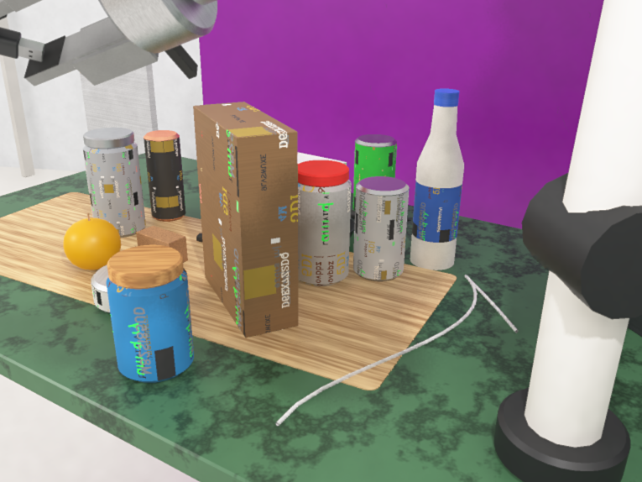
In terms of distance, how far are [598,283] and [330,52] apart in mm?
958

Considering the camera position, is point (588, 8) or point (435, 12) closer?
point (588, 8)

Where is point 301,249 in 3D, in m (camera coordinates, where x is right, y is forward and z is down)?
(-0.024, 0.781, 0.011)

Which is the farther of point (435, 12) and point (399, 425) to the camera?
point (435, 12)

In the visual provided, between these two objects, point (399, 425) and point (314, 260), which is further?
point (314, 260)

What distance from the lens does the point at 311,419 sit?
566 mm

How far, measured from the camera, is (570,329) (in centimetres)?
45.3

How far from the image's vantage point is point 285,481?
49.7cm

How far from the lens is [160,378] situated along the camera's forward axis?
0.607 meters

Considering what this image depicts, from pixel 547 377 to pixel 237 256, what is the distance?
0.330m

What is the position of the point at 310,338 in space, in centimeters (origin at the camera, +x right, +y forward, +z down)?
(-1.1, 68.6, 10.6)

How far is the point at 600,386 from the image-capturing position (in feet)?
1.526

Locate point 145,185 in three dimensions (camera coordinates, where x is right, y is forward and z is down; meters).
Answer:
(-0.319, 1.155, -0.100)

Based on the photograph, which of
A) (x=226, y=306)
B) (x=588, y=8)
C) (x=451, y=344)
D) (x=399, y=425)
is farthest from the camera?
(x=588, y=8)

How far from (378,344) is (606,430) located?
0.243 m

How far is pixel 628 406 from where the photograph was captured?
0.587m

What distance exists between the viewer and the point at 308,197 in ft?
2.456

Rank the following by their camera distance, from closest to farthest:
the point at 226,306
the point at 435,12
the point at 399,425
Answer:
the point at 399,425, the point at 226,306, the point at 435,12

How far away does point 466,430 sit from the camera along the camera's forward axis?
554 mm

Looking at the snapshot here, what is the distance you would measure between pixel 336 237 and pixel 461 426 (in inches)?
11.46

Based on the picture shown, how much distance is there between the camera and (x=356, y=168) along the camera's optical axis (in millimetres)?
1006

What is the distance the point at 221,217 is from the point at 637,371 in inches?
18.04

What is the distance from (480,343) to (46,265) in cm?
56.6
